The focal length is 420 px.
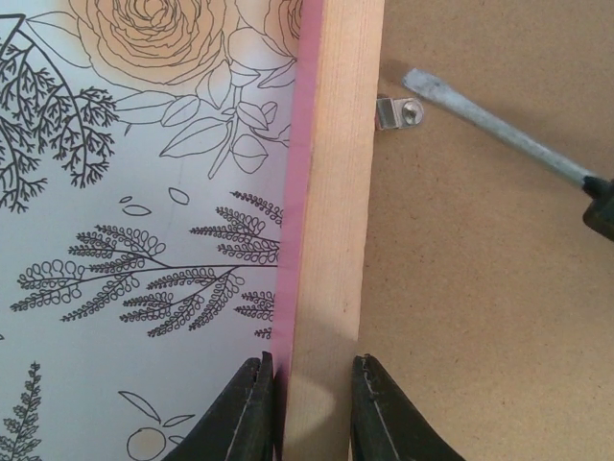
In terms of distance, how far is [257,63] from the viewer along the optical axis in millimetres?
107

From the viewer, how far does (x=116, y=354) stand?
94mm

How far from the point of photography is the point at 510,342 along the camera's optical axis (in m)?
0.12

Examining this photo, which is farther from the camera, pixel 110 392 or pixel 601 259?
pixel 601 259

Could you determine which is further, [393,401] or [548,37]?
[548,37]

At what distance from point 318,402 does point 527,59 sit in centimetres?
11.4

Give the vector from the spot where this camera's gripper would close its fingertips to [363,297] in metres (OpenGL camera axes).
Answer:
(0.013, 0.017, -0.012)

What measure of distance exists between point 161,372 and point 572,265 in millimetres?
121

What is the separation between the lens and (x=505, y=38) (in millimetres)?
122

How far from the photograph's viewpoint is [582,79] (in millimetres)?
130

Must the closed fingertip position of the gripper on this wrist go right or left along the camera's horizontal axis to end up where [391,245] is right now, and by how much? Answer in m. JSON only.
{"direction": "right", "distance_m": 0.021}

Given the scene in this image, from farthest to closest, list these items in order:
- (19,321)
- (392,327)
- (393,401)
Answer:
(392,327) > (19,321) > (393,401)

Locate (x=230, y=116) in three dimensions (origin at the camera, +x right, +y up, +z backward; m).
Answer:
(-0.019, 0.029, -0.105)

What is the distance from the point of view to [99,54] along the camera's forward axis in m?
0.10

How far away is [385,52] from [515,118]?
1.74 inches

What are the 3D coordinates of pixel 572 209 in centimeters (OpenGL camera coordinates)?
(8.1, 0.6, -12.7)

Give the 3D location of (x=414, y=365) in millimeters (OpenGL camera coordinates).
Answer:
(29, -36, -112)

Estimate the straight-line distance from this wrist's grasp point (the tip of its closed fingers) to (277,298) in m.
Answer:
0.02

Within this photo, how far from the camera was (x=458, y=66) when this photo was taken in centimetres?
11.7

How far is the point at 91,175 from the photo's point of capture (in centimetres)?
9.4

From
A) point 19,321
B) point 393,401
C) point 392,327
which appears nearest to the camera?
point 393,401

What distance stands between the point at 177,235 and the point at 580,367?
0.411 ft

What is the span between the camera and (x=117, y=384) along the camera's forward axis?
0.309 feet

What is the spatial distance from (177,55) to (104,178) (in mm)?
35

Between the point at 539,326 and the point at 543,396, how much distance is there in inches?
0.82

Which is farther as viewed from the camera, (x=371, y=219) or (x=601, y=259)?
(x=601, y=259)

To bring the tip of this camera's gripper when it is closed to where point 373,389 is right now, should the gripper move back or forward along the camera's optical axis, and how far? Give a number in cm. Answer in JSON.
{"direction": "back", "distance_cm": 2.2}
